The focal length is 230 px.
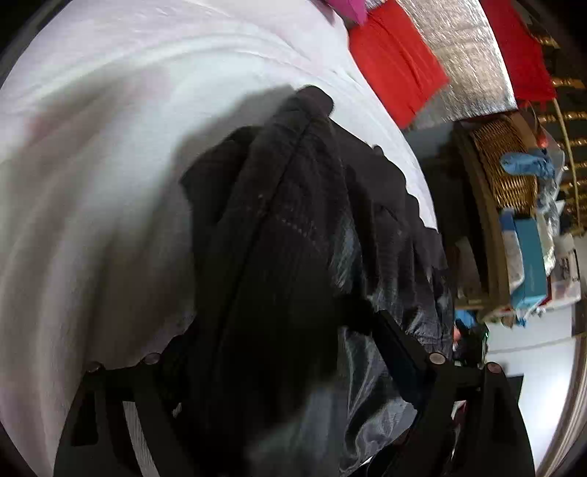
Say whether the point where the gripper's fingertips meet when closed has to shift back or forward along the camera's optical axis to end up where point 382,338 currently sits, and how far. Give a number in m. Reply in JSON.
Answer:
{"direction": "back", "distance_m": 0.037}

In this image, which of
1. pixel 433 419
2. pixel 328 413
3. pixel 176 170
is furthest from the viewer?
pixel 176 170

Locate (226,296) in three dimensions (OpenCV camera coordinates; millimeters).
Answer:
(-23, 16, 76)

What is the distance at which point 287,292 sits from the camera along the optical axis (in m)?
0.080

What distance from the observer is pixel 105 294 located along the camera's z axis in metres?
0.064

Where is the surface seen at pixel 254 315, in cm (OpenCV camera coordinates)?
(-1.3, 2.2, 7.5)

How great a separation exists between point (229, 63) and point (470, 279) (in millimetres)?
1033

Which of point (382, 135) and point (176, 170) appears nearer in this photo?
point (176, 170)

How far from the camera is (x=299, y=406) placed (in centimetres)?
6.6

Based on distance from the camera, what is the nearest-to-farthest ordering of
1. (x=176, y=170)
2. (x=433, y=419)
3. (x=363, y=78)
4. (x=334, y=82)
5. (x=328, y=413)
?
1. (x=433, y=419)
2. (x=328, y=413)
3. (x=176, y=170)
4. (x=334, y=82)
5. (x=363, y=78)

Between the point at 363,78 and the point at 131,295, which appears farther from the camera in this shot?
the point at 363,78

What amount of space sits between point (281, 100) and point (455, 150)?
1.080 metres

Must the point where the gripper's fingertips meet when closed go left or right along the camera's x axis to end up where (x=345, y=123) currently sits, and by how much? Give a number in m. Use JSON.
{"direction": "right", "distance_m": 0.065}

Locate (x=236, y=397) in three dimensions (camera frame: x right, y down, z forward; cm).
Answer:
(-1.8, 4.8, 6.1)

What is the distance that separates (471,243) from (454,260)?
0.397 feet

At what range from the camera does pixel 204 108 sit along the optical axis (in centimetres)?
10.6

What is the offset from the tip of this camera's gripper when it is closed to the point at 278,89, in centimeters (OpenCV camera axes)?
(-1.2, -17.6, 2.8)

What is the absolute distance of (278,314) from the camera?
0.251 ft

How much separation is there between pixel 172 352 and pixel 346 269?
0.086m

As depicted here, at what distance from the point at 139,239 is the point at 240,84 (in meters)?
0.130

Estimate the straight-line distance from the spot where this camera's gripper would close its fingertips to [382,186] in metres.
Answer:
0.155

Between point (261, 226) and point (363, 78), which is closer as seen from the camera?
point (261, 226)

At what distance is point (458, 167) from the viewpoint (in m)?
0.832

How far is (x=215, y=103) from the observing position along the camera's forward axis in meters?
0.111

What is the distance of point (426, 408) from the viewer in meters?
0.045

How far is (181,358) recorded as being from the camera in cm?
6.9

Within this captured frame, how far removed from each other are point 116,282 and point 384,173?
0.243 meters
